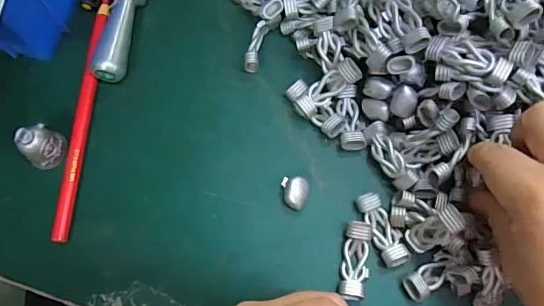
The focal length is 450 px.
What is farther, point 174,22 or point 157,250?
point 174,22

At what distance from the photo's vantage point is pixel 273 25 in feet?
1.007

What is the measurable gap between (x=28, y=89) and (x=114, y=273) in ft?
0.466

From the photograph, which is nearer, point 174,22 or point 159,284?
point 159,284

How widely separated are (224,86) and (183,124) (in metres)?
0.038

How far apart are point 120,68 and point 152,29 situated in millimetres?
43

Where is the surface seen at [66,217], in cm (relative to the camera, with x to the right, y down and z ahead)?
(-12.9, 4.1, 27.9)

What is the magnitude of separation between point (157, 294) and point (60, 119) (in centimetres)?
14.5

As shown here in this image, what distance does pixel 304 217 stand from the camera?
0.282m

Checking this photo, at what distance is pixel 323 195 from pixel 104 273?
0.475 ft

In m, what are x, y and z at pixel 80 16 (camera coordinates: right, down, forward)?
(-0.134, -0.096, 0.314)

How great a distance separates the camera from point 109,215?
0.285 metres

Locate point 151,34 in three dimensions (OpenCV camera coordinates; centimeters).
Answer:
(-8.5, -8.4, 31.6)

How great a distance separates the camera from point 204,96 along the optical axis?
0.303 meters

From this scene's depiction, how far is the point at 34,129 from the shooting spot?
26.9 cm

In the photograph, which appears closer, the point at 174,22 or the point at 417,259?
the point at 417,259

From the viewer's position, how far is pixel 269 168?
11.48 inches

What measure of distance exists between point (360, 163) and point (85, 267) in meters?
0.186

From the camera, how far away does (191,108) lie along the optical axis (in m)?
0.301

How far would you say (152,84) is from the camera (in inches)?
12.03

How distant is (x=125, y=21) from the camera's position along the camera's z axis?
30.3 centimetres
